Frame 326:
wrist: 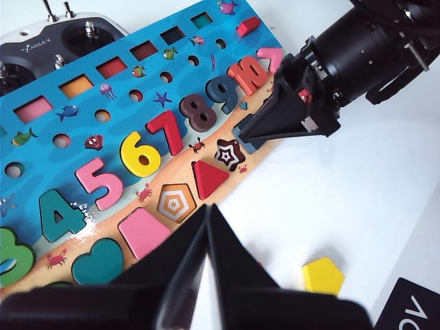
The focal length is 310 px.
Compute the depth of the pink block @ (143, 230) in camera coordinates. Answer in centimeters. 27.2 centimetres
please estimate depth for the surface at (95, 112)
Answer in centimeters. 28.9 centimetres
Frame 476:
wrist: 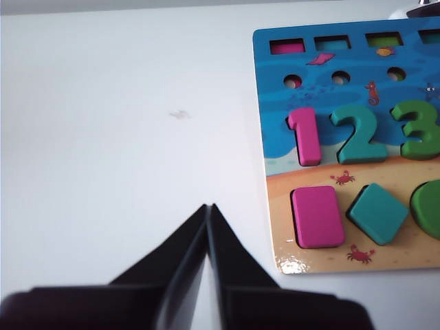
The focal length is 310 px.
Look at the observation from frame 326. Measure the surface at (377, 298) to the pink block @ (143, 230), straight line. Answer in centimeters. 25.6 centimetres
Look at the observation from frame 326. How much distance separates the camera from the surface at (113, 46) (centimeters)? 31.2 centimetres
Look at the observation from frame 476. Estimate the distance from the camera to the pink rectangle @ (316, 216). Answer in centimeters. 18.0 centimetres
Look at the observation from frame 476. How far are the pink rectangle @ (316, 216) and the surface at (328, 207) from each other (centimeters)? 0.9 centimetres
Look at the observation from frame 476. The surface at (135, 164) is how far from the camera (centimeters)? 25.5 centimetres
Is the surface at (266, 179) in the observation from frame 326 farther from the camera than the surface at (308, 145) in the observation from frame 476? yep
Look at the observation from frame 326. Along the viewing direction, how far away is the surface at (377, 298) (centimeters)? 33.4 centimetres
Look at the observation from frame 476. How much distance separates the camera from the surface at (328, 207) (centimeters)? 18.1 centimetres
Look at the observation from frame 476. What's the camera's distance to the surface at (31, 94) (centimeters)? 34.1 centimetres
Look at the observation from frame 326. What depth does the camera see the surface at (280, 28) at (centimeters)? 48.3 centimetres
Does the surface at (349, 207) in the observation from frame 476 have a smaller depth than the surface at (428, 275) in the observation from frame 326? yep
